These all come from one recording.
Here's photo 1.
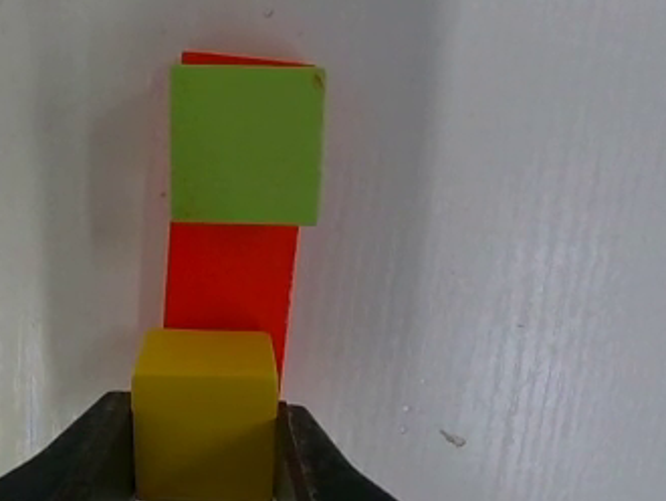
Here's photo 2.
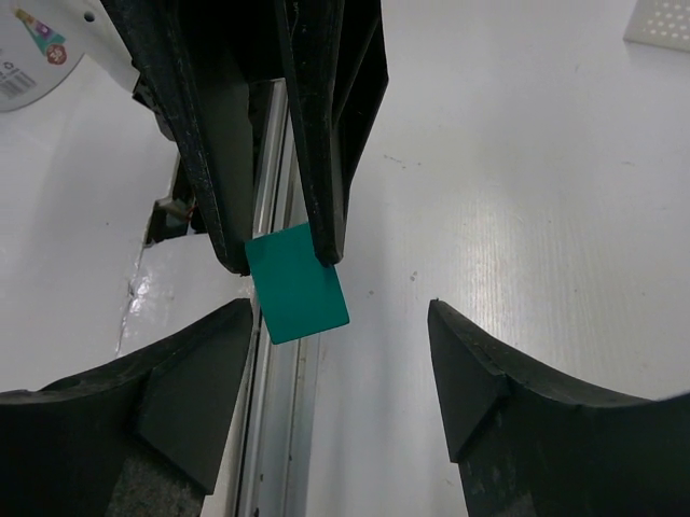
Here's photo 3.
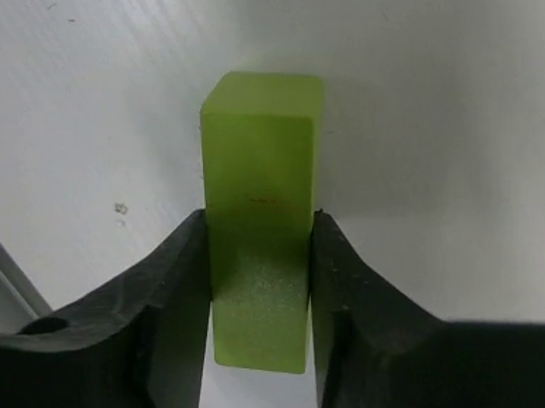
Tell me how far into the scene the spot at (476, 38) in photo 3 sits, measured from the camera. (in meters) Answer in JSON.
{"estimate_m": 0.123}
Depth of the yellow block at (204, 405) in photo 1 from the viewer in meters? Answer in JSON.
{"estimate_m": 0.131}
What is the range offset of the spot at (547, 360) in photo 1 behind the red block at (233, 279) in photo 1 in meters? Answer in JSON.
{"estimate_m": 0.026}
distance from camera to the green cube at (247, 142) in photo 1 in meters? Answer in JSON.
{"estimate_m": 0.125}
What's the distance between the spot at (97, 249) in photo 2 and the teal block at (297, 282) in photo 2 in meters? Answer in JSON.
{"estimate_m": 0.447}
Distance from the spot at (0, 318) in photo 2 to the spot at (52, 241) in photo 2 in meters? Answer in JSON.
{"estimate_m": 0.100}
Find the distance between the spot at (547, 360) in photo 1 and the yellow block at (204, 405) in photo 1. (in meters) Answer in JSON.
{"estimate_m": 0.085}
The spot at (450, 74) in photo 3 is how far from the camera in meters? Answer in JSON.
{"estimate_m": 0.128}
